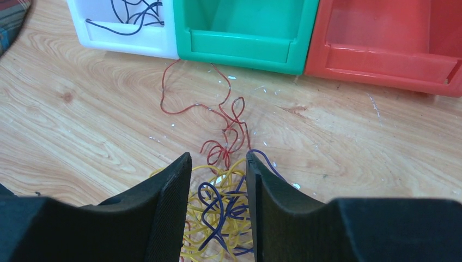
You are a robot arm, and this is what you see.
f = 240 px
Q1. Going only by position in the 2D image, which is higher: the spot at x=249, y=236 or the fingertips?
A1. The fingertips.

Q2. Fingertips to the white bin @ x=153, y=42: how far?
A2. 14.9 centimeters.

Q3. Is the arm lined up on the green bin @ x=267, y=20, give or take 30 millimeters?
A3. No.

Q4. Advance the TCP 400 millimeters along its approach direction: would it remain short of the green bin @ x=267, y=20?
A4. No.

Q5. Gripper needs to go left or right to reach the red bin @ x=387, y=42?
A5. Right.

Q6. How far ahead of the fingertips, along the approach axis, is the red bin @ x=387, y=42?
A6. 13.2 centimeters.

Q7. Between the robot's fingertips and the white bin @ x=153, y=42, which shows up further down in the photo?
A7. The robot's fingertips.

